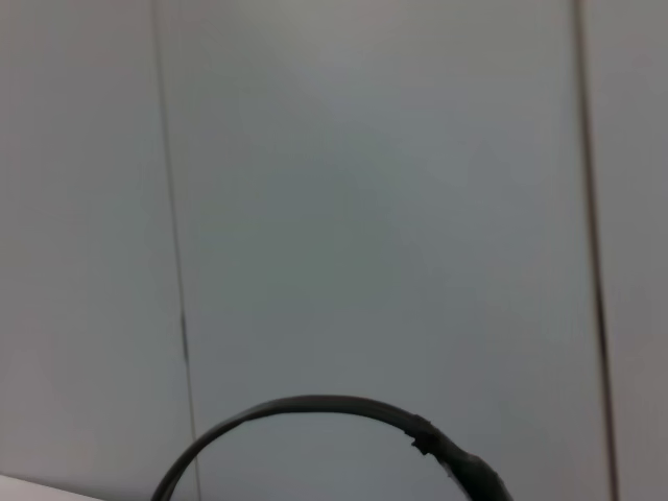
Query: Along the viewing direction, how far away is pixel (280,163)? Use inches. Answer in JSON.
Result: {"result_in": 20.7}
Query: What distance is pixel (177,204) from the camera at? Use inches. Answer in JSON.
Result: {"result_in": 23.6}
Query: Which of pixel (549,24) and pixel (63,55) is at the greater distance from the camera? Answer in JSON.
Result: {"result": "pixel (63,55)"}
